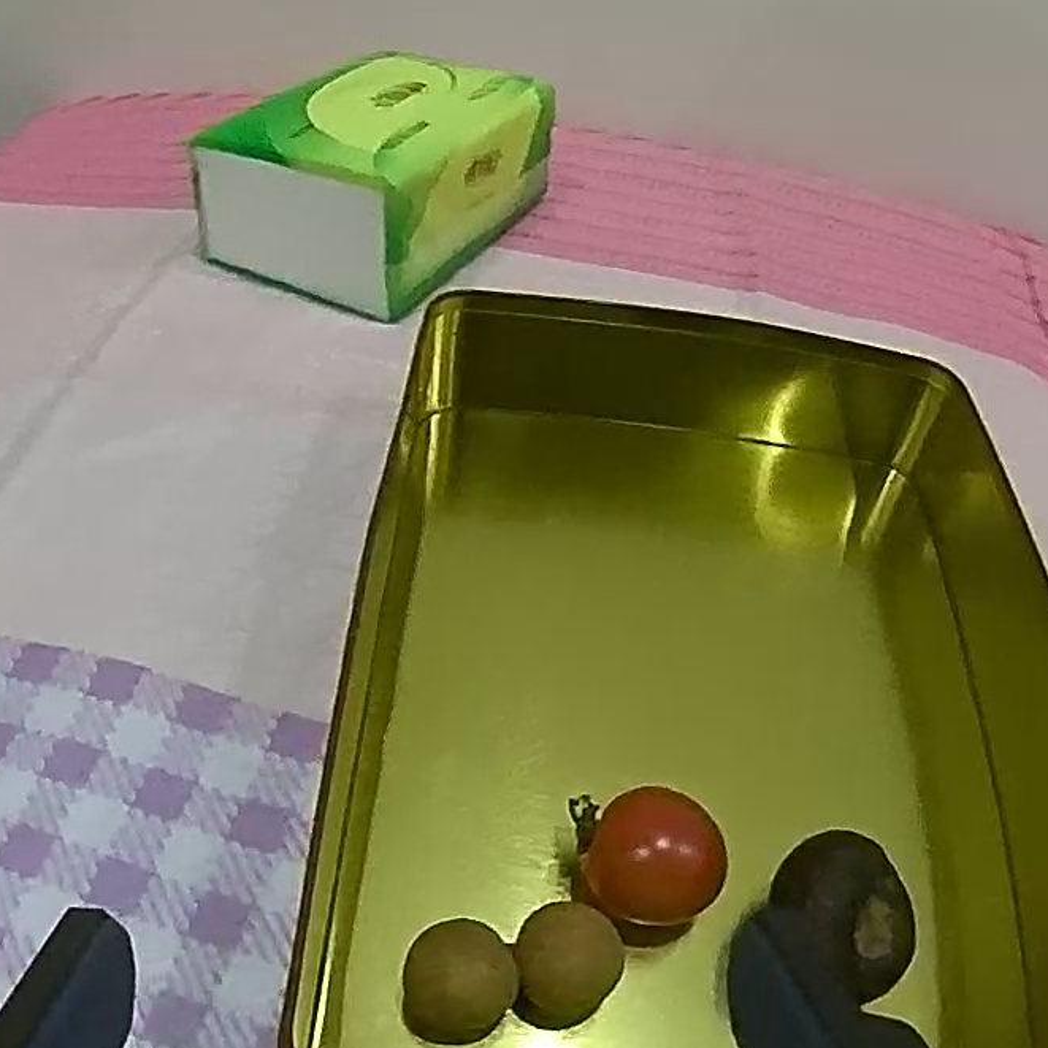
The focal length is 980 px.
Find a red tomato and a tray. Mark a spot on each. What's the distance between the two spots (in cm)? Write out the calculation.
Red tomato: at (654, 858), depth ≈ 20.4 cm
Tray: at (733, 565), depth ≈ 28.5 cm
Difference in the image plane ≈ 8.4 cm
Depth difference = 28.5 - 20.4 = 8.1 cm
Distance = √(difference in the image plane² + depth difference²) = √(8.4² + 8.1²) = 11.7 cm
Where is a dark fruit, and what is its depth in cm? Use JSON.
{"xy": [837, 887], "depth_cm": 19.4}
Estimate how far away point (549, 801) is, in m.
0.239
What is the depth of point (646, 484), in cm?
30.3
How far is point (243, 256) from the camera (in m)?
0.369
